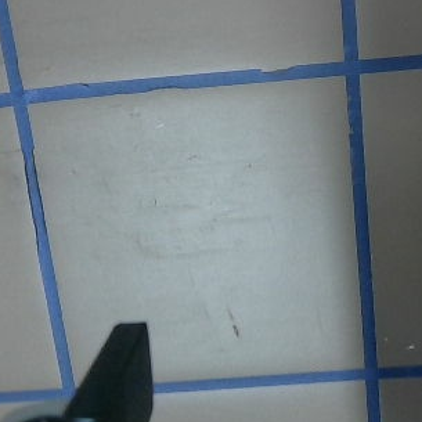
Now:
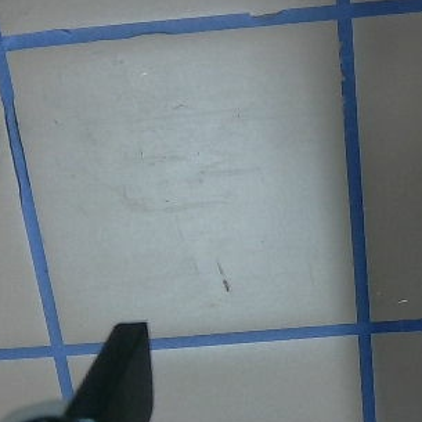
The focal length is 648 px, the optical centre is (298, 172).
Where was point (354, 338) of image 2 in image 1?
[362, 383]
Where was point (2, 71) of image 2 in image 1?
[23, 122]
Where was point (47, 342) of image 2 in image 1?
[59, 385]
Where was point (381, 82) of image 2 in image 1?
[387, 135]
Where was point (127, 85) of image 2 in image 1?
[143, 136]
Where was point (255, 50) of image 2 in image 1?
[266, 104]
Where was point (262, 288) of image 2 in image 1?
[271, 333]
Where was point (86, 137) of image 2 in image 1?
[102, 186]
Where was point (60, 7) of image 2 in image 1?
[80, 63]
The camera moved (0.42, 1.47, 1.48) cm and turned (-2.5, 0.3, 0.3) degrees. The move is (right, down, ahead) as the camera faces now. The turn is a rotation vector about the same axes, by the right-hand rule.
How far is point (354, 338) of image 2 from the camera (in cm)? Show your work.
Match in image 1: (362, 383)
Lens distortion: small
Corrected for the turn = (362, 383) rotated by (2.5, -0.3, -0.3) degrees = (359, 352)
Shift in y = 352 − 338 = 14 px
Pixels from centre = 352 − 172 = 180 px
Depth = (focal length × move down − pixels from centre × move ahead) ÷ shift = (648 × 1.47 − 180 × 1.48) ÷ 14 = (952.56 − 266.4) ÷ 14 = 686.16 ÷ 14 = 49.0 cm
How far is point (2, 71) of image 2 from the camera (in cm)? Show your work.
Match in image 1: (23, 122)
Lens distortion: small
Corrected for the turn = (23, 122) rotated by (2.5, -0.3, -0.3) degrees = (17, 95)
Shift in y = 95 − 71 = 24 px
Pixels from centre = 95 − 172 = -77 px
Depth = (focal length × move down − pixels from centre × move ahead) ÷ shift = (648 × 1.47 − (-77) × 1.48) ÷ 24 = (952.56 − (-113.96)) ÷ 24 = 1066.52 ÷ 24 = 44.4 cm
